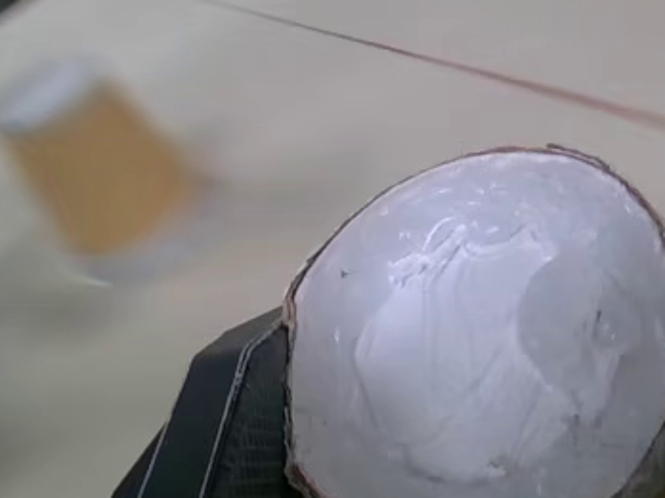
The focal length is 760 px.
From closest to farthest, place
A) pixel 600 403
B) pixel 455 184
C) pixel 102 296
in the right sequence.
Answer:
1. pixel 600 403
2. pixel 455 184
3. pixel 102 296

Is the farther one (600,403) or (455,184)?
(455,184)

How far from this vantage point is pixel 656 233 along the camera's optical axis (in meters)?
0.081

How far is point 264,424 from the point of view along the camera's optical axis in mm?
80

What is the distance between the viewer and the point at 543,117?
0.305 meters

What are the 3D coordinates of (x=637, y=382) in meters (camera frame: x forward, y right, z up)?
(0.069, 0.029, -0.013)

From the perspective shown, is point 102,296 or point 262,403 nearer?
point 262,403

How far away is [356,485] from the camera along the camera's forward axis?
0.075m

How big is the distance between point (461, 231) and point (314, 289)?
20mm

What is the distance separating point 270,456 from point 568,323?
0.111 feet

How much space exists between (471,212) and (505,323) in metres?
0.020

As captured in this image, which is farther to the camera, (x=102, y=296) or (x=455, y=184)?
(x=102, y=296)

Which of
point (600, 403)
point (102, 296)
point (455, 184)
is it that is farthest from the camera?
point (102, 296)

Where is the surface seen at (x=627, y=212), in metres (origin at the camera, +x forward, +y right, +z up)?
(0.084, 0.034, 0.004)

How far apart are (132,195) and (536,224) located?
0.255 m

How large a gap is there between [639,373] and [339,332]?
3.4cm

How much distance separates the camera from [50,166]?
30.8 cm

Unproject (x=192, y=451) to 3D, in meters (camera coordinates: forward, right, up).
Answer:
(0.071, -0.013, -0.019)

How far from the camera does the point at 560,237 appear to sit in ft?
0.276

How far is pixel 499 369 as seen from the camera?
0.076 meters

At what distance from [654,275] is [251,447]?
4.5 centimetres

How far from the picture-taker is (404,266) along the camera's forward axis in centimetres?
9.2

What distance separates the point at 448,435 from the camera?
7.5 cm
